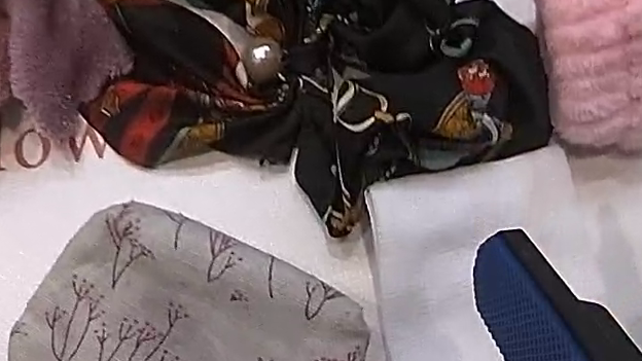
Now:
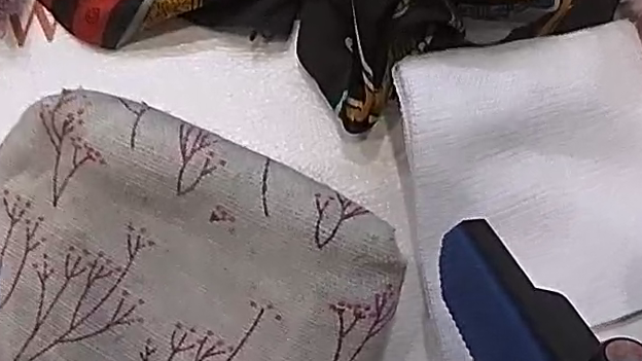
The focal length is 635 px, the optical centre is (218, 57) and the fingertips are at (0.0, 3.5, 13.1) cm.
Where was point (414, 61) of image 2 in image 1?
[381, 185]
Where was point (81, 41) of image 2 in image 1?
[126, 160]
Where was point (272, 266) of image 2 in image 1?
[274, 332]
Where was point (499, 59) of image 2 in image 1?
[447, 182]
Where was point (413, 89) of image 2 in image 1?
[379, 207]
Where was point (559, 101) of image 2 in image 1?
[495, 213]
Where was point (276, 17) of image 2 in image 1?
[279, 147]
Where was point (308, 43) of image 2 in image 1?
[303, 167]
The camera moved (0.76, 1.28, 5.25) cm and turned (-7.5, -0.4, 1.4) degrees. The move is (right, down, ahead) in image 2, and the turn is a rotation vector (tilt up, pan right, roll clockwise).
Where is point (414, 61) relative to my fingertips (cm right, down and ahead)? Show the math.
In image 1: (381, 185)
Lens distortion: too large to triangulate
Estimated depth ≈ 14.0 cm
Right of the camera ≈ 4.5 cm
Down from the camera ≈ 0.1 cm
Offset = (right, down, depth) − fingertips = (4.5, 0.1, 14.0) − (0.0, 3.5, 13.1) = (4.5, -3.4, 0.9) cm
Between the fingers? no
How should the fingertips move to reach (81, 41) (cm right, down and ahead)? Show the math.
In image 1: (126, 160)
Lens distortion: small
Without the rotation = (126, 160) rotated by (7.5, 0.4, -1.4) degrees = (133, 78)
Disparity in x = 133 − 81 = 52 px
Pixels from centre = 133 − 218 = -85 px
Depth = (focal length × move right − pixels from centre × move ahead) / disparity = (635 × 0.76 − (-85) × 5.25) / 52 = (482.6 − (-446.25)) / 52 = 928.85 / 52 = 17.9 cm
Right of the camera = (x − centre x) × depth / focal length = (81 − 218) × 17.9 / 635 = -3.9 cm
Down from the camera = (y − centre y) × depth / focal length = (41 − 57) × 17.9 / 635 = -0.5 cm
Offset = (right, down, depth) − fingertips = (-3.9, -0.5, 17.9) − (0.0, 3.5, 13.1) = (-3.9, -4.0, 4.8) cm
Between the fingers? no
